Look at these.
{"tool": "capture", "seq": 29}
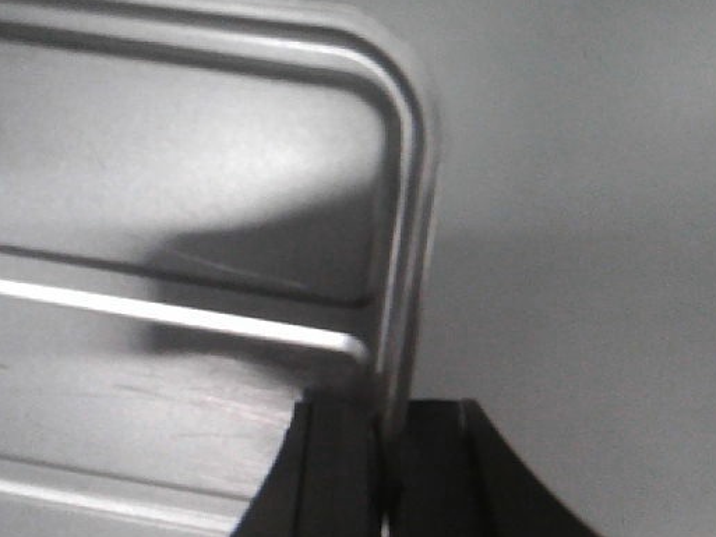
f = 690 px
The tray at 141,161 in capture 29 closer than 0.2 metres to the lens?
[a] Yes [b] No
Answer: a
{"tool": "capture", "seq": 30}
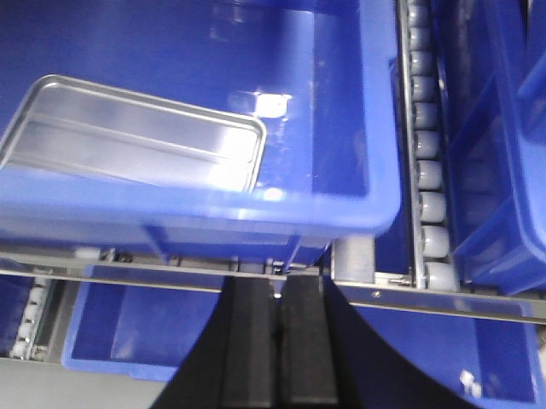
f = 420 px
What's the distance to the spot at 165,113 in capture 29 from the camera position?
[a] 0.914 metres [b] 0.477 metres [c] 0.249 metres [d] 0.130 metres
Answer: d
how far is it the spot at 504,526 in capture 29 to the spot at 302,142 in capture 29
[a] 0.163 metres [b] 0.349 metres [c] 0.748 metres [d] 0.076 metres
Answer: d
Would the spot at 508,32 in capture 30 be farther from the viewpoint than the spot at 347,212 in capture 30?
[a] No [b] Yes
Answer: b
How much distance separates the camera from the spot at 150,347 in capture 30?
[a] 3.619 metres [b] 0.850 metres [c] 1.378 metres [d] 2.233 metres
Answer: b
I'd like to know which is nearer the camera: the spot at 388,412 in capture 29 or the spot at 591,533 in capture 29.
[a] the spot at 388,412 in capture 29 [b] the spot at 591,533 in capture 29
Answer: b
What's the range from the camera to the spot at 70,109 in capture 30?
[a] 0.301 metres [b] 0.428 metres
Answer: b
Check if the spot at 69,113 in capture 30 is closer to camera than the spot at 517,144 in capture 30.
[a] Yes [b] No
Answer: b
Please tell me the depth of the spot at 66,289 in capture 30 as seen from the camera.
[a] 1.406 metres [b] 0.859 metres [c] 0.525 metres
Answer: b
